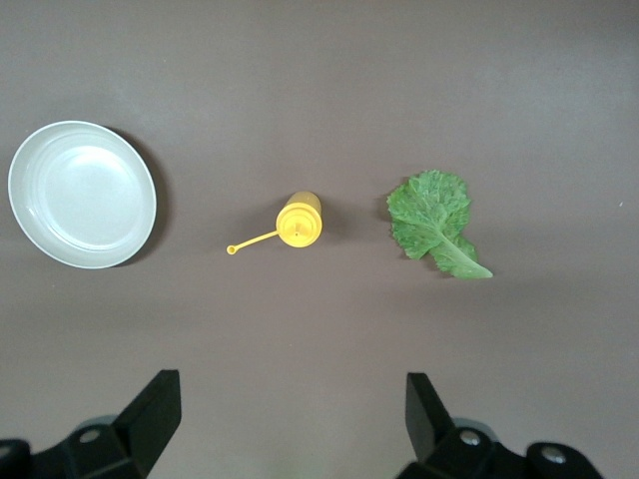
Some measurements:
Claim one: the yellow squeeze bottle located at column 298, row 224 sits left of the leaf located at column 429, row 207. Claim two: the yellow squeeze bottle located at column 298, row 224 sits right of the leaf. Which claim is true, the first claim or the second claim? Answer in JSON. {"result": "the first claim"}
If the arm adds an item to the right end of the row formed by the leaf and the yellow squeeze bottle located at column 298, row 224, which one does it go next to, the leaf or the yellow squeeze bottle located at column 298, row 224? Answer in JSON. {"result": "the leaf"}
